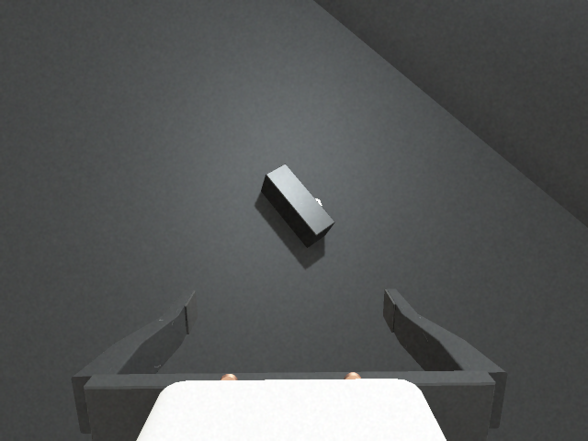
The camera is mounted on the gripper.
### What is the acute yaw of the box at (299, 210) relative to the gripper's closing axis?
About 51 degrees.

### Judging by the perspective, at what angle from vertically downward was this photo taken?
About 30 degrees.

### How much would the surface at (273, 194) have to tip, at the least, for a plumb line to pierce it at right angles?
About 90 degrees.

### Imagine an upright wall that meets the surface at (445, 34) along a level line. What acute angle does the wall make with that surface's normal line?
About 90 degrees.

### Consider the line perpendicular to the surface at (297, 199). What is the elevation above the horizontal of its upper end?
About 90 degrees.

